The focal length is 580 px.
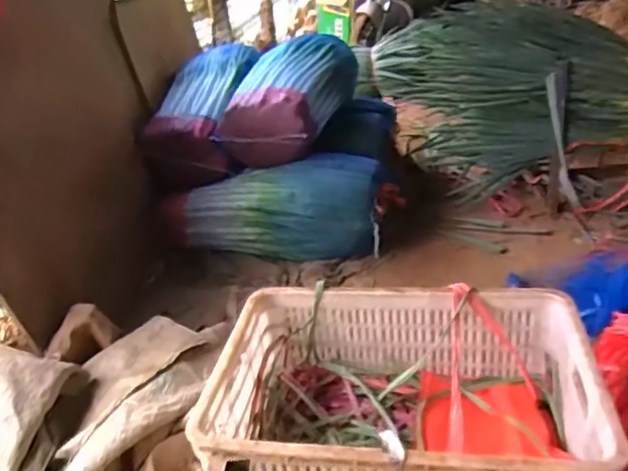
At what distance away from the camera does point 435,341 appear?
3.143ft

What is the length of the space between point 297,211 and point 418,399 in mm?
656

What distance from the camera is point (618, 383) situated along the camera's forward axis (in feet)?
3.34

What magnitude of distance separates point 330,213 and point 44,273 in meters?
0.67

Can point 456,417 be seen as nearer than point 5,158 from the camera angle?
Yes

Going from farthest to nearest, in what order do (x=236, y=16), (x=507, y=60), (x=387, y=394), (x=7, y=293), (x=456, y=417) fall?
(x=236, y=16) > (x=507, y=60) > (x=7, y=293) > (x=387, y=394) > (x=456, y=417)

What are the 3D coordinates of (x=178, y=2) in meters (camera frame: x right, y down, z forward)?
(-0.501, -0.864, 2.131)

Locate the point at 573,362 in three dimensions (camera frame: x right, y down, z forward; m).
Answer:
(0.366, 0.178, 0.810)

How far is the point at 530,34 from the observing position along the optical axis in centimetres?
147.8

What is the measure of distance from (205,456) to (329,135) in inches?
45.86

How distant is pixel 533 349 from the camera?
3.091 ft

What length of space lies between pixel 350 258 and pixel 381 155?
0.36 m

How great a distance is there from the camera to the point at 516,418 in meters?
0.87

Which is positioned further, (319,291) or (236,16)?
(236,16)

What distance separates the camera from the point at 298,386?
38.81 inches

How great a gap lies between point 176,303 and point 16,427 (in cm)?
55.1

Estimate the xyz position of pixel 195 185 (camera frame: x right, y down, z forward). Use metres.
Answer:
(-0.327, -0.138, 1.589)

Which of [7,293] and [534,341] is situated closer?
[534,341]

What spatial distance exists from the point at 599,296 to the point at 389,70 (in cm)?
166.3

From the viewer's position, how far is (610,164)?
1879 millimetres

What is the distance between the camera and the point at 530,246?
1568 millimetres

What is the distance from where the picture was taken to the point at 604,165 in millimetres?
1883

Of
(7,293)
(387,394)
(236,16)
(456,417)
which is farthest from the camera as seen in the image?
(236,16)
